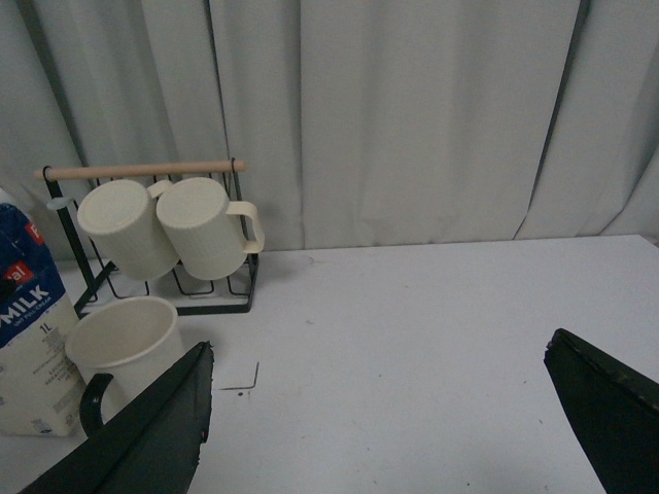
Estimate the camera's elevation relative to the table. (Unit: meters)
0.334 m

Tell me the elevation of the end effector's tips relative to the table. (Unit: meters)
0.264 m

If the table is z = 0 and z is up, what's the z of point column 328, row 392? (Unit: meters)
0.000 m

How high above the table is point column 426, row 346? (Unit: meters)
0.000 m

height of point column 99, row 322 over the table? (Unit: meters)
0.084 m

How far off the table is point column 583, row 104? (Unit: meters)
0.226 m

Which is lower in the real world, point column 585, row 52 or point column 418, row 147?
point column 418, row 147

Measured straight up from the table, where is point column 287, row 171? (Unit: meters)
0.146 m

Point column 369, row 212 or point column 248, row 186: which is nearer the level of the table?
point column 369, row 212

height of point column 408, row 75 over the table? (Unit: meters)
0.264 m

